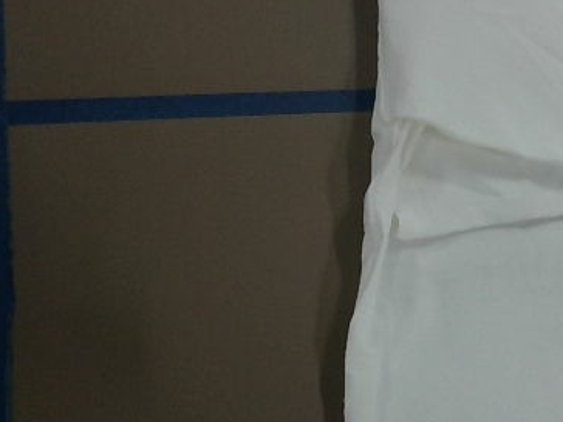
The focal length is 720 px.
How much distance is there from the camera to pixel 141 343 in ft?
0.914

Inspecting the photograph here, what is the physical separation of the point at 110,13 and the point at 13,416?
16.3cm

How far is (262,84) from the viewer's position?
305 millimetres

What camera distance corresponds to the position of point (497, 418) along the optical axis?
288 millimetres

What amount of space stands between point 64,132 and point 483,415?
203 mm

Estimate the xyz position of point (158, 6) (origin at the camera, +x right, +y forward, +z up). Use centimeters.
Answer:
(-5.1, 30.6, 8.5)

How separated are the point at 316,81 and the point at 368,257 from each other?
79mm

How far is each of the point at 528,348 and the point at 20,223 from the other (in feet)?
0.691

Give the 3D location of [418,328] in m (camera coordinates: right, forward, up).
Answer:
(0.056, 0.291, -0.048)

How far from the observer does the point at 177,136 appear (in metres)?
0.296

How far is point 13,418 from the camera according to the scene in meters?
0.267

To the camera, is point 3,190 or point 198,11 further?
point 198,11

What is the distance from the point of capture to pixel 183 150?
0.295 m

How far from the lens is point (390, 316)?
11.45 inches

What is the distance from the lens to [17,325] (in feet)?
0.897

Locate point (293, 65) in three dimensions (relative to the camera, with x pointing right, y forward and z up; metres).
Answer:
(0.005, 0.309, 0.062)

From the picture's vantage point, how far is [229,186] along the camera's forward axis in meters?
0.296

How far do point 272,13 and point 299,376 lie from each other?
15.4 cm

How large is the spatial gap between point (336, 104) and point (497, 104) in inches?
2.88

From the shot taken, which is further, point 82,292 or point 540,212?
point 540,212
